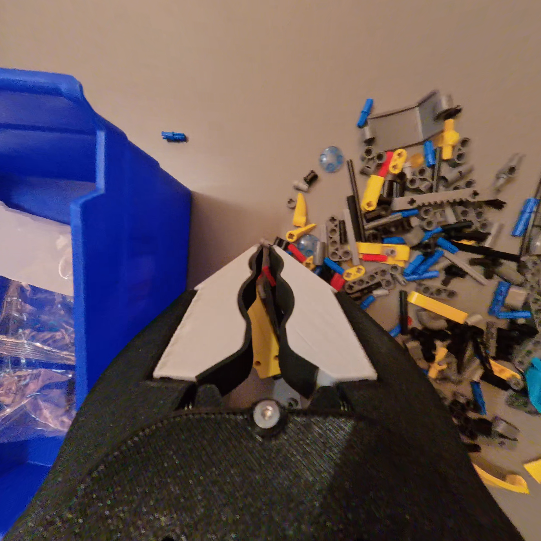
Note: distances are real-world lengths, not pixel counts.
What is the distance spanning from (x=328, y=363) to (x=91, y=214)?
9.1 cm

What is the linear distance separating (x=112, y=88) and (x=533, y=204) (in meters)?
0.30

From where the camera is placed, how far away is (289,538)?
37 millimetres

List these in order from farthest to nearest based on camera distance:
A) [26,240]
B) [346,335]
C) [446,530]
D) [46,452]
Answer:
[46,452], [26,240], [346,335], [446,530]

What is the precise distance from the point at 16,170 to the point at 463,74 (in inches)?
12.44

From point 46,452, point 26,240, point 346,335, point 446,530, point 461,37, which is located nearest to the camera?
point 446,530

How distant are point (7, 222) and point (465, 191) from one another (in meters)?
0.31

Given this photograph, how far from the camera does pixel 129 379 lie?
0.205ft

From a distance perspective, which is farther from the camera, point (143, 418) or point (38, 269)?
point (38, 269)

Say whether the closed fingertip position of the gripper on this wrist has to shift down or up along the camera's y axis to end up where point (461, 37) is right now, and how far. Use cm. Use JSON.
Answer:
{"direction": "up", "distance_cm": 13.0}

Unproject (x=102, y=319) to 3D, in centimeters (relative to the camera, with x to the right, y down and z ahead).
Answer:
(-6.4, 1.9, 8.6)

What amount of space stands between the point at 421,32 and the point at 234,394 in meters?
0.28

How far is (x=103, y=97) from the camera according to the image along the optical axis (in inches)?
6.61

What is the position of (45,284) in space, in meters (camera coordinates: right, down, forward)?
(-0.155, 0.010, 0.157)

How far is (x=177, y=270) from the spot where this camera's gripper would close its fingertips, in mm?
67

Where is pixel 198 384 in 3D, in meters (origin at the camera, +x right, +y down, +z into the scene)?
(-0.020, 0.032, 0.063)

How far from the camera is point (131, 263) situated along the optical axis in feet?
0.34

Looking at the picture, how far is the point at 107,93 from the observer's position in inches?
6.58

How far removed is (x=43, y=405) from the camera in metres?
0.17

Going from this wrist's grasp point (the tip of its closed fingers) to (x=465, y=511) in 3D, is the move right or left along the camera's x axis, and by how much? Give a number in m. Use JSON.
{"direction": "right", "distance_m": 0.034}

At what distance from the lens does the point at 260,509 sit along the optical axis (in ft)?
0.13

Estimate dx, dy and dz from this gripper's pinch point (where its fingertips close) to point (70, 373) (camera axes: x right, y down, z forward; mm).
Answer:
(-150, 91, 17)

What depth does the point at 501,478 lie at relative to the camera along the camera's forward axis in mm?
172

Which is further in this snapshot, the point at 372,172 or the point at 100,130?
the point at 372,172

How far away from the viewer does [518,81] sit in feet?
0.46

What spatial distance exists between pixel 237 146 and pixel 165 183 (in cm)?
6.4

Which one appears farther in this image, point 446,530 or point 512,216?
point 512,216
